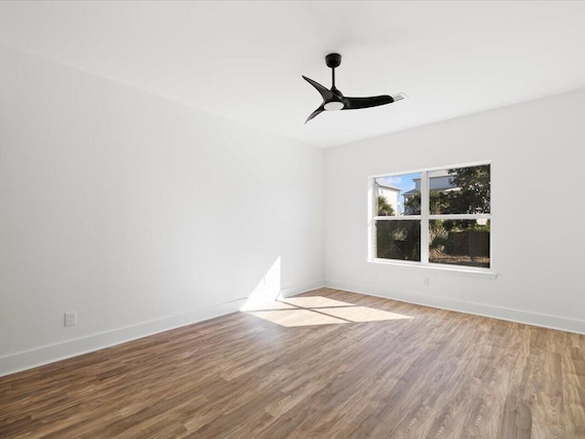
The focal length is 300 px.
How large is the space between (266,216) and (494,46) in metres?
3.42

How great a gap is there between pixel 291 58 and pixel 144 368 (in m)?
3.03

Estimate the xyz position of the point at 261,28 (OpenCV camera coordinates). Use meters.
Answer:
(-0.23, -1.46, 2.32)

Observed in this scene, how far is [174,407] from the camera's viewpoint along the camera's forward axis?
6.84ft

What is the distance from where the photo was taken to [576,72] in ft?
9.67

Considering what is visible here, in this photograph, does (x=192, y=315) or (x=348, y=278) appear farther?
(x=348, y=278)

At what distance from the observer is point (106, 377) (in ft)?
8.20

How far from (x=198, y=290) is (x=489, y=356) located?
3.26 meters

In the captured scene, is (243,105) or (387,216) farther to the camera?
(387,216)

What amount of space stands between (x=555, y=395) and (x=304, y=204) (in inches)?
160

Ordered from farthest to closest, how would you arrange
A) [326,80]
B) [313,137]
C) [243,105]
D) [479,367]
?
[313,137] > [243,105] > [326,80] > [479,367]

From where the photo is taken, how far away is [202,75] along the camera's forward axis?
305cm

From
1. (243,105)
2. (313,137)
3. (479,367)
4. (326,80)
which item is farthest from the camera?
(313,137)

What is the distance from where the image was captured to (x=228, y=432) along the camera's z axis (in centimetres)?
182

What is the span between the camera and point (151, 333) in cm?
344

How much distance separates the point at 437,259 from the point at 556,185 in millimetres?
1739

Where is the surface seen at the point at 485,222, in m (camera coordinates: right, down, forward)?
(2.65, 0.04, 4.10)

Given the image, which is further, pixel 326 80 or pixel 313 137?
pixel 313 137

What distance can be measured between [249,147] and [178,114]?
1.13 m

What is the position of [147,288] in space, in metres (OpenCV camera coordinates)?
(-1.63, 0.77, 3.43)

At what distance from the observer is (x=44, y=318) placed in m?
2.75

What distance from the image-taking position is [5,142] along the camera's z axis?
259cm

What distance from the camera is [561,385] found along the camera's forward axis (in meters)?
2.28
